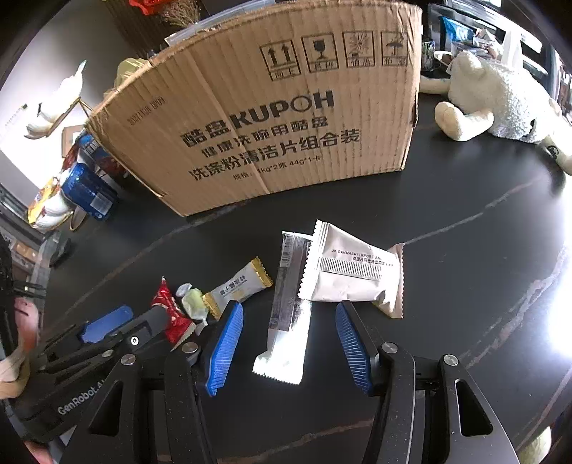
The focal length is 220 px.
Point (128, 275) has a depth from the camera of 21.4 centimeters.
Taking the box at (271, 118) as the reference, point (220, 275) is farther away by 5.9 centimeters.
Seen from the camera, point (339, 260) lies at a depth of 13.0 centimeters.
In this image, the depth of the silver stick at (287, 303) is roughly 14.4 centimeters.
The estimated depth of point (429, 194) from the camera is 16.3 centimeters.
